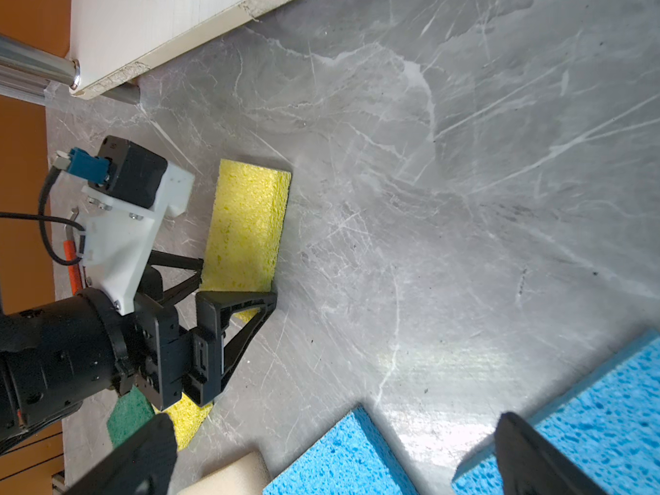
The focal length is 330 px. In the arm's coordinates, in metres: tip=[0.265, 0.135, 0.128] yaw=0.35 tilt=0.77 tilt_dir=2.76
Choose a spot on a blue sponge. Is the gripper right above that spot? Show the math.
Blue sponge: at (652, 429)
Spot straight below the gripper: (455, 342)
Offset right in the image: about 0.082 m
Offset up in the image: about -0.017 m
Image right, in the arm's axes = (cos(yaw), sin(yaw)) = (cos(0.35), sin(0.35)) = (0.939, 0.343)
Image up, in the arm's axes = (-sin(yaw), cos(yaw)) = (-0.343, 0.939)
Move = offset right * image right + offset up * image up = 0.082 * (0.939, 0.343) + (-0.017) * (-0.343, 0.939) = (0.083, 0.012) m
New position = tip + move = (0.265, 0.135) + (0.083, 0.012) = (0.348, 0.147) m
Distance to move = sqrt(0.083^2 + 0.012^2) = 0.084 m
Lined up (within 0.02 m)? 0.084 >= 0.02, so no
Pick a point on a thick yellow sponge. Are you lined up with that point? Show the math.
Thick yellow sponge: at (249, 207)
Spot straight below the gripper: (455, 342)
Offset right in the image: about -0.163 m
Offset up in the image: about 0.085 m
Image right, in the arm's axes = (cos(yaw), sin(yaw)) = (cos(0.35), sin(0.35)) = (0.939, 0.343)
Image up, in the arm's axes = (-sin(yaw), cos(yaw)) = (-0.343, 0.939)
Move = offset right * image right + offset up * image up = -0.163 * (0.939, 0.343) + 0.085 * (-0.343, 0.939) = (-0.182, 0.024) m
New position = tip + move = (0.265, 0.135) + (-0.182, 0.024) = (0.083, 0.159) m
Distance to move = sqrt((-0.182)^2 + 0.024^2) = 0.184 m
Lined up (within 0.02 m)? 0.184 >= 0.02, so no
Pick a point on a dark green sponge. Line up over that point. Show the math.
Dark green sponge: at (133, 413)
Spot straight below the gripper: (455, 342)
Offset right in the image: about -0.363 m
Offset up in the image: about -0.127 m
Image right, in the arm's axes = (cos(yaw), sin(yaw)) = (cos(0.35), sin(0.35)) = (0.939, 0.343)
Image up, in the arm's axes = (-sin(yaw), cos(yaw)) = (-0.343, 0.939)
Move = offset right * image right + offset up * image up = -0.363 * (0.939, 0.343) + (-0.127) * (-0.343, 0.939) = (-0.297, -0.244) m
New position = tip + move = (0.265, 0.135) + (-0.297, -0.244) = (-0.032, -0.109) m
Distance to move = sqrt((-0.297)^2 + (-0.244)^2) = 0.384 m
Lined up to begin with (within 0.02 m)? 0.384 >= 0.02, so no
